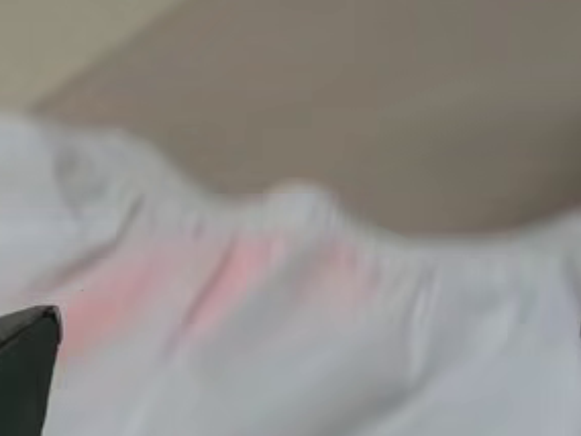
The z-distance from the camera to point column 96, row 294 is 27.1 cm.
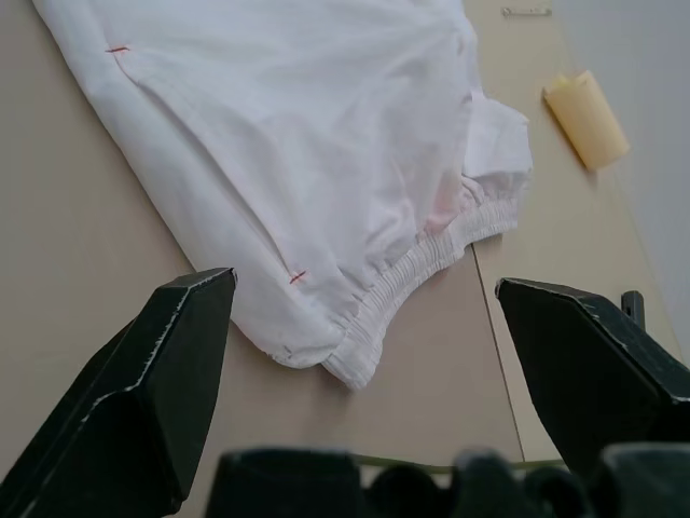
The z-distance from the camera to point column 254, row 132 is 19.1 cm.
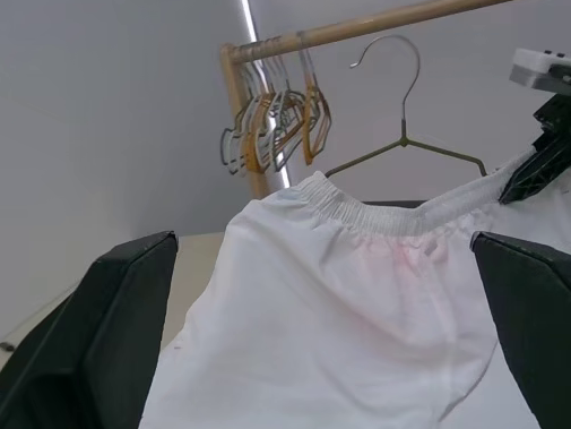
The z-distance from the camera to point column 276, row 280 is 34.3 cm.
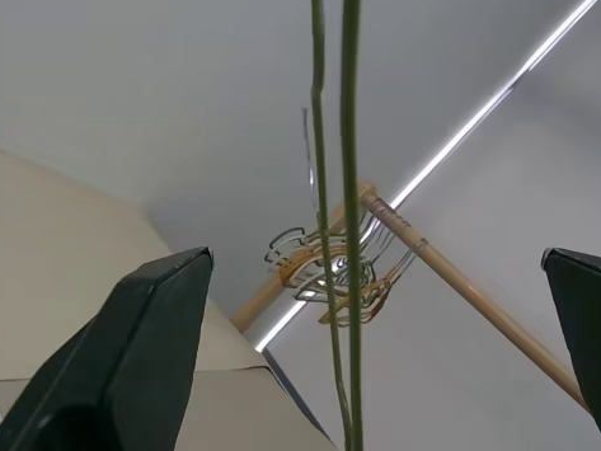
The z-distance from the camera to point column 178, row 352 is 8.5 cm.
